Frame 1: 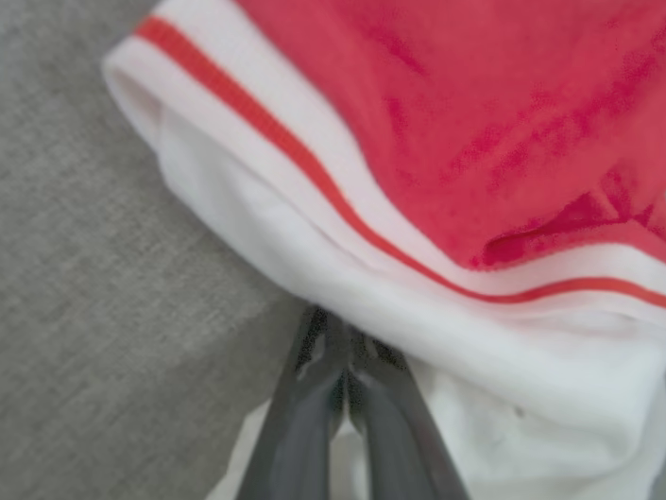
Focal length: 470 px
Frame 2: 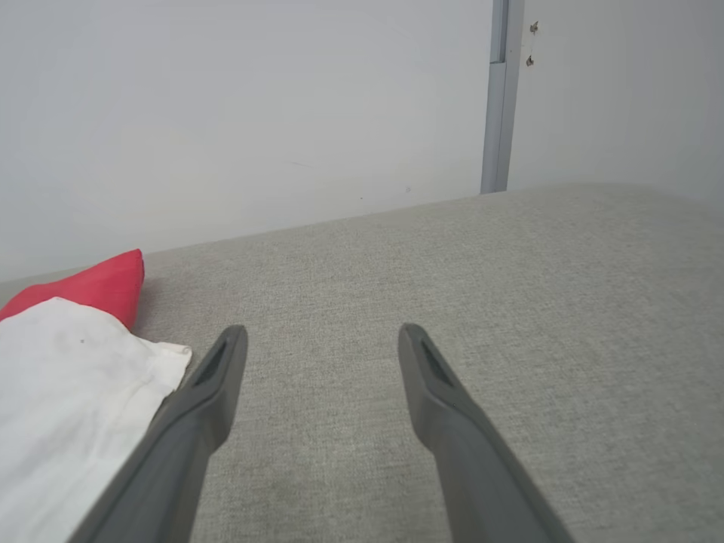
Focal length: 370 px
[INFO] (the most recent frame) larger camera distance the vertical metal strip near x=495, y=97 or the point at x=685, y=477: vertical metal strip near x=495, y=97
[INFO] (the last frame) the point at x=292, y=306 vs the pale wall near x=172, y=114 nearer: point at x=292, y=306
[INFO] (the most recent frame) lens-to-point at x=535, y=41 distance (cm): 48.0
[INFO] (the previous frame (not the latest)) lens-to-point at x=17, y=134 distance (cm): 8.4
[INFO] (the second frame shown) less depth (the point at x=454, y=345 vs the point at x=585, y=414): point at x=585, y=414
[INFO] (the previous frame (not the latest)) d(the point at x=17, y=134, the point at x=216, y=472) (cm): 7.5
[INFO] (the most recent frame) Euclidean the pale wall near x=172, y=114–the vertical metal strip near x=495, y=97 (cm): 40.2
